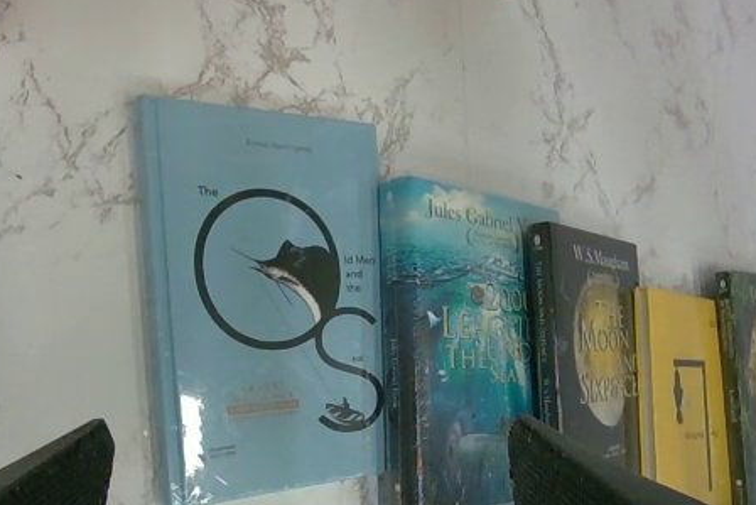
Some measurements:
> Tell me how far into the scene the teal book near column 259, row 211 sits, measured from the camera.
~36.9 cm.
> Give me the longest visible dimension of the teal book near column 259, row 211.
~21.4 cm.
